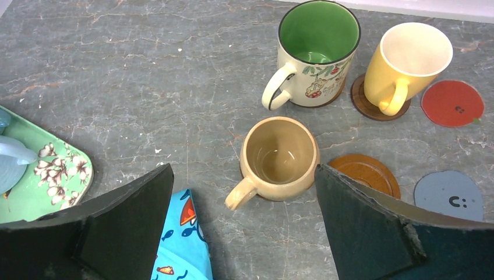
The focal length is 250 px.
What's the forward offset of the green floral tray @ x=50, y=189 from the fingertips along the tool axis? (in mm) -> 116 mm
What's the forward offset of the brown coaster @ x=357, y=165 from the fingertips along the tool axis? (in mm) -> 118 mm
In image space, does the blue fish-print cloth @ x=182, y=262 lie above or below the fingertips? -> below
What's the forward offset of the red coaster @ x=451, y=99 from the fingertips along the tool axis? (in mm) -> 211 mm
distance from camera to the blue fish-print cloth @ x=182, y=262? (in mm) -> 306 mm
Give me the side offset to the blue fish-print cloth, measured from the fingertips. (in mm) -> 76 mm to the left
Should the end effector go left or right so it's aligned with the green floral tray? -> left
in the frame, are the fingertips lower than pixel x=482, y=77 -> yes
